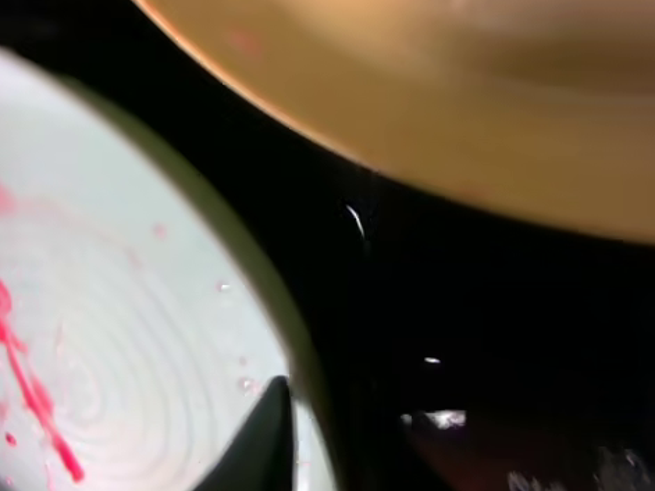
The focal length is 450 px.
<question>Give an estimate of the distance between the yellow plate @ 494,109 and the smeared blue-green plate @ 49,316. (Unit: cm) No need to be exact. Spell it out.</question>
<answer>Twelve centimetres</answer>
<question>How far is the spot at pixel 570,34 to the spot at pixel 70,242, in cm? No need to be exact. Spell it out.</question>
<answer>Twelve centimetres</answer>
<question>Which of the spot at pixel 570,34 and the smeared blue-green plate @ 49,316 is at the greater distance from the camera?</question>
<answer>The smeared blue-green plate @ 49,316</answer>
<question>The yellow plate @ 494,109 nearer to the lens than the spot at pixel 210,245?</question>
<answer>Yep</answer>
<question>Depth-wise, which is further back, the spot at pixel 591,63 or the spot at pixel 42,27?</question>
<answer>The spot at pixel 42,27</answer>
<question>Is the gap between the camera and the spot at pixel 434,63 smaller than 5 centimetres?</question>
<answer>Nope</answer>
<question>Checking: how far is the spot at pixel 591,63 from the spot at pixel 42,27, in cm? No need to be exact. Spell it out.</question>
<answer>Eleven centimetres</answer>
